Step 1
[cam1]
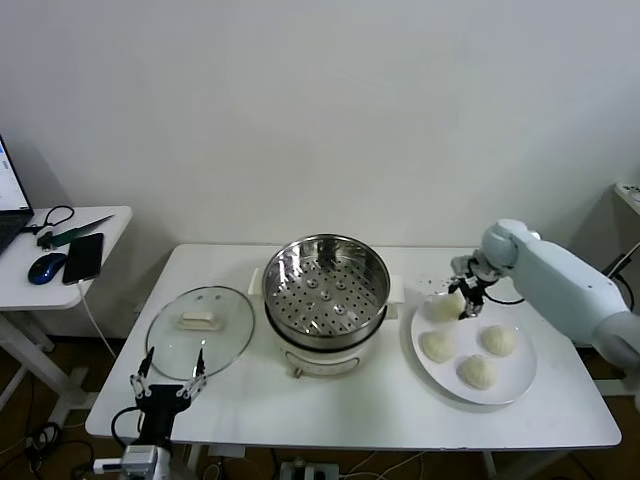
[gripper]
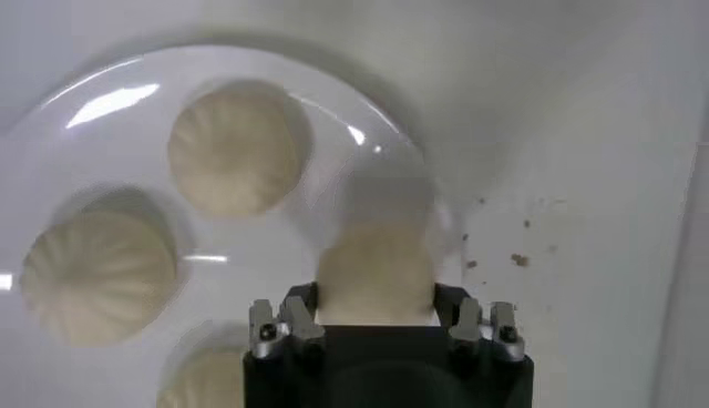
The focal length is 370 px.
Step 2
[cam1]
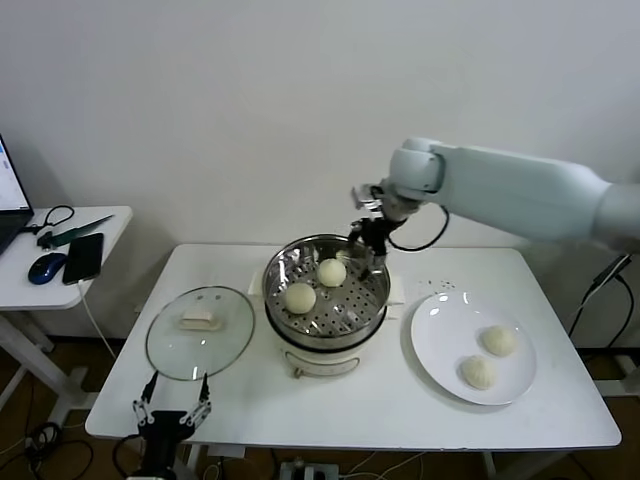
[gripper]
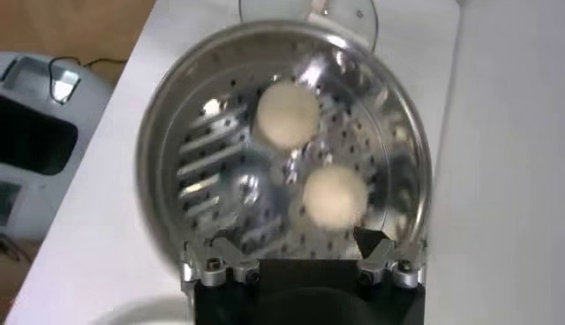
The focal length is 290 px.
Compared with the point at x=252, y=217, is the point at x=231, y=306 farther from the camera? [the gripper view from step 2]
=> No.
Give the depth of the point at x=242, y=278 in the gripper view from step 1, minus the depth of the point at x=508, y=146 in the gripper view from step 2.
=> -184 millimeters.
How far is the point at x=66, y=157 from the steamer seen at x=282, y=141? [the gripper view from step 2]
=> 843 millimeters.
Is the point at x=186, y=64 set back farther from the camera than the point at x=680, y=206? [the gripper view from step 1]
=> No.
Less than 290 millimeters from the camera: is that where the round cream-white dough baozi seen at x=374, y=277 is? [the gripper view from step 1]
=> Yes.
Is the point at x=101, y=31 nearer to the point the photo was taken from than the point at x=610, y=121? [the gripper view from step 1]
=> Yes.
